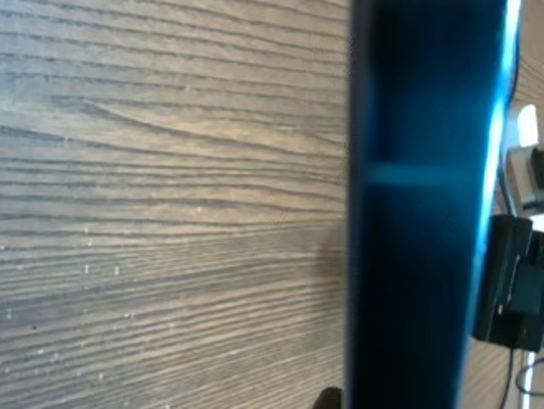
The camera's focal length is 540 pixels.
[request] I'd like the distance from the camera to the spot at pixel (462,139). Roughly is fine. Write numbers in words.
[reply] four centimetres
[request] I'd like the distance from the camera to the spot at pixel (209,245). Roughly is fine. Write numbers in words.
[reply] twenty-seven centimetres
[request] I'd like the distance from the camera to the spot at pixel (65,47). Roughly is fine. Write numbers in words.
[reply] twenty-two centimetres
